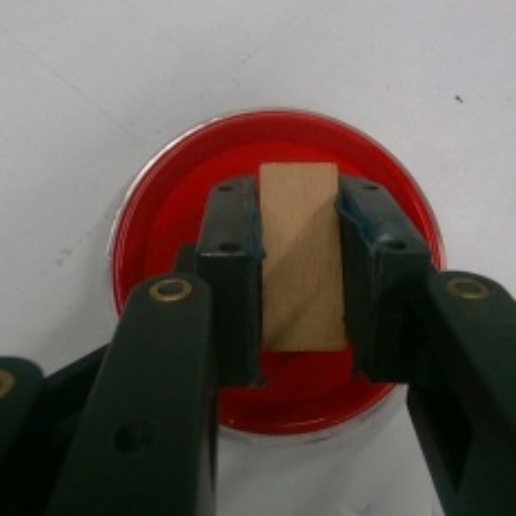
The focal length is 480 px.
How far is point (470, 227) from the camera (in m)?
0.131
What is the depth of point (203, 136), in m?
0.116
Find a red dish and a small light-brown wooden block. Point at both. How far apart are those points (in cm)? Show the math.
Red dish: pixel (310, 399), depth ≈ 10.7 cm
Small light-brown wooden block: pixel (303, 299), depth ≈ 7.9 cm
Offset across the image ≈ 2.5 cm
Depth offset = 10.7 - 7.9 = 2.8 cm
Total distance = √(offset across the image² + depth offset²) = √(2.5² + 2.8²) = 3.8 cm
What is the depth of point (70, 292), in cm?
12.2
